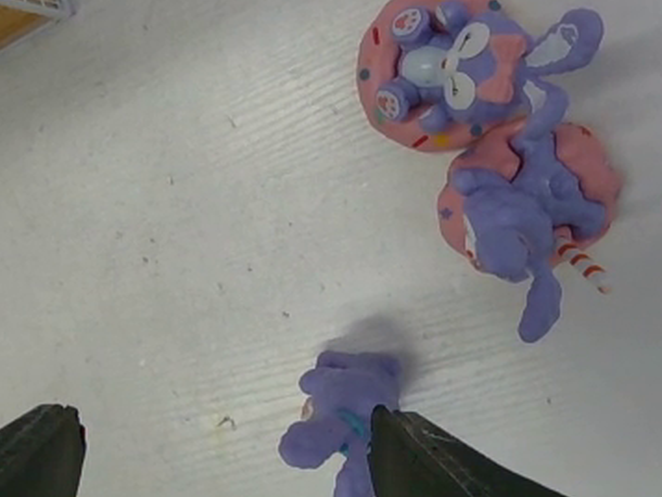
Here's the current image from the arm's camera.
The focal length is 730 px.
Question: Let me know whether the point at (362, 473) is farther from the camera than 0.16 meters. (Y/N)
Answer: Y

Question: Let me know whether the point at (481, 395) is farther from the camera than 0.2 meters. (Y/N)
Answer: Y

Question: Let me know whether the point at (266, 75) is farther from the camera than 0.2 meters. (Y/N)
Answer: Y

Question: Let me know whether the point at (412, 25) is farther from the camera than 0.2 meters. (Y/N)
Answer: Y

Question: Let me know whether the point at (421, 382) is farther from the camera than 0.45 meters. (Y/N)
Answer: N

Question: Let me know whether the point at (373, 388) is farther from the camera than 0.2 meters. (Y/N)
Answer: Y

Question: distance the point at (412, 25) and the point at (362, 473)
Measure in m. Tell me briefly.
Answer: Close to 0.159 meters.

